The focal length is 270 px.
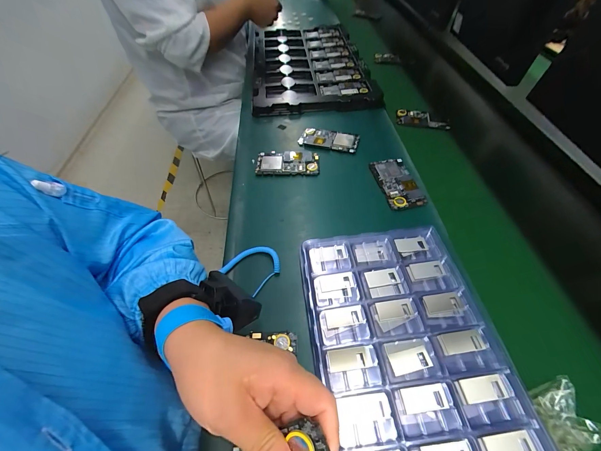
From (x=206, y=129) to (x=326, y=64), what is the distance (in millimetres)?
430

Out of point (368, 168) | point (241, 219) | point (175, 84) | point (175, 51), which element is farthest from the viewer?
point (175, 84)

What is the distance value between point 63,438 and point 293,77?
83.5 cm

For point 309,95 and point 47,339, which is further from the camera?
point 309,95

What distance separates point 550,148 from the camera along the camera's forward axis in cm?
67.0

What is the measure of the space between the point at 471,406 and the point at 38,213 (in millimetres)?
420

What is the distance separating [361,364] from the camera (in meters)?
0.299

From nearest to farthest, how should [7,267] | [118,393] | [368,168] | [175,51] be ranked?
1. [7,267]
2. [118,393]
3. [368,168]
4. [175,51]

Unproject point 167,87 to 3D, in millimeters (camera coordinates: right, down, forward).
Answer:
(-400, -416, 810)

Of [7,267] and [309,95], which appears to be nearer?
[7,267]

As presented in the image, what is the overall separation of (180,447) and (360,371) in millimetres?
198

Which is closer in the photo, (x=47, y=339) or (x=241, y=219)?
(x=47, y=339)

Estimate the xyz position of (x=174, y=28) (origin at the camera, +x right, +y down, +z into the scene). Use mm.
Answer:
(-275, -431, 588)

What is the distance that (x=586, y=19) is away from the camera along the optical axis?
49.3 cm

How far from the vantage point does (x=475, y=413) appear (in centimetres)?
27.3

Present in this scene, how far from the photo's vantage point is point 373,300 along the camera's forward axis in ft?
1.113

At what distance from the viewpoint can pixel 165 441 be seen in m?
0.227

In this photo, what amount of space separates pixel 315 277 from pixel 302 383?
7.83 inches

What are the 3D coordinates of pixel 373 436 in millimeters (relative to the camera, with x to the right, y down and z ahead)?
(71, 205, 261)

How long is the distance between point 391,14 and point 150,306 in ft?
4.108

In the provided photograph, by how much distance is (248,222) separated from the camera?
1.523 ft

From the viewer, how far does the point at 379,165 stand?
1.751ft

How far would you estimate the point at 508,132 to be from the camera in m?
0.742
